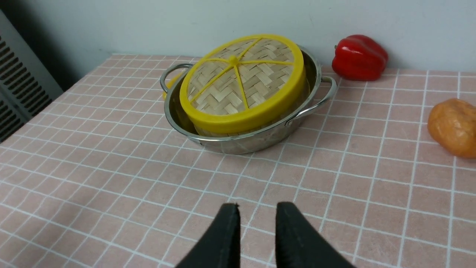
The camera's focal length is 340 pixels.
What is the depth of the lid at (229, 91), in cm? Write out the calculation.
Real size ≈ 21.2 cm
Opposite edges: (186, 113), (302, 55)
Size in pixels = √((302 − 186)² + (113 − 55)²) = 130 px
Distance from the camera = focal length × real size / size in pixels = 340 × 21.2 / 130 = 55.4 cm
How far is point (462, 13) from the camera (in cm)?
52.0
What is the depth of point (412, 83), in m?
0.585
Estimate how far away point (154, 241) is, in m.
0.487
